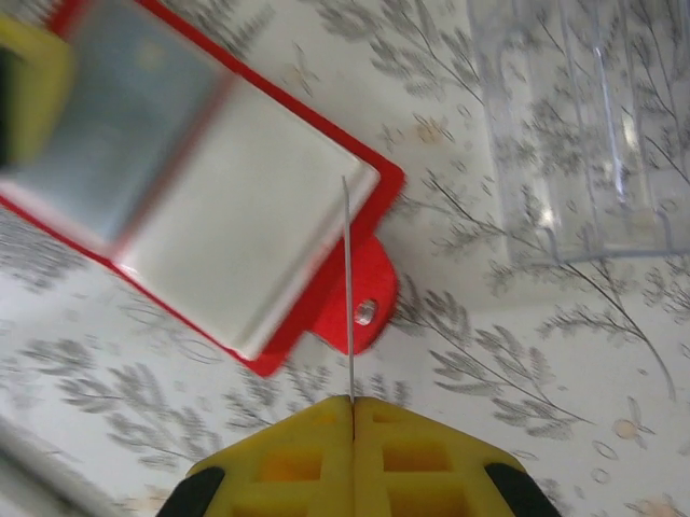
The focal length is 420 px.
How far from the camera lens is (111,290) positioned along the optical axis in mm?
187

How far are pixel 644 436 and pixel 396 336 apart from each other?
114mm

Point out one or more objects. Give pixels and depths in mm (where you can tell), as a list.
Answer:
- clear acrylic rack [582, 129]
- card holder [217, 215]: 177 mm

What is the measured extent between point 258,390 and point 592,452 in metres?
0.147

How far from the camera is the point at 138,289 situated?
182 mm

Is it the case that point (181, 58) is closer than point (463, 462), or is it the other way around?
point (463, 462)

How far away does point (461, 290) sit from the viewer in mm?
180

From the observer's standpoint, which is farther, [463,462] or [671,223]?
[671,223]

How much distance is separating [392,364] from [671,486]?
0.422 feet

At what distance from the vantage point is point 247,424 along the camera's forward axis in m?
0.185

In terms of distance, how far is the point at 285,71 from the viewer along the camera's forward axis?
0.182 meters

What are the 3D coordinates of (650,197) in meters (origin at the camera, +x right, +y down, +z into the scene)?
(0.127, -0.025, 0.175)

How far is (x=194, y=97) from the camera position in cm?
17.4

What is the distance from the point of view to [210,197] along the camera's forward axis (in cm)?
17.7

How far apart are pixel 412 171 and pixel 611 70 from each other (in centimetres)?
9.3

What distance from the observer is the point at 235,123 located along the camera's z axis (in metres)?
0.175

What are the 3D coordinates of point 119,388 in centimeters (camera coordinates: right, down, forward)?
(-10.3, 5.9, 18.8)
